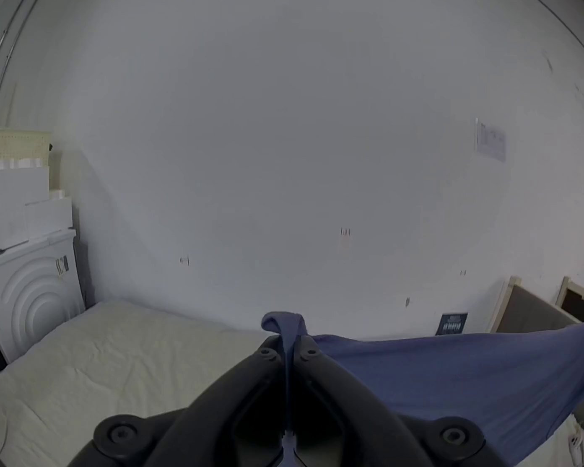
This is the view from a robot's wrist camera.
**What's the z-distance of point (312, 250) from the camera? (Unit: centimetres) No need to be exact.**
91

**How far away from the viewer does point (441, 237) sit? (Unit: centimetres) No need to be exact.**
89

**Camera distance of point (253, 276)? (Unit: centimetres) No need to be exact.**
93

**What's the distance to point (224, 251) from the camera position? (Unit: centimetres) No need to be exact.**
92

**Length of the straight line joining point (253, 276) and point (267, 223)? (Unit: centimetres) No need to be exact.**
22

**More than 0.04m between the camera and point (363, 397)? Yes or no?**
Yes

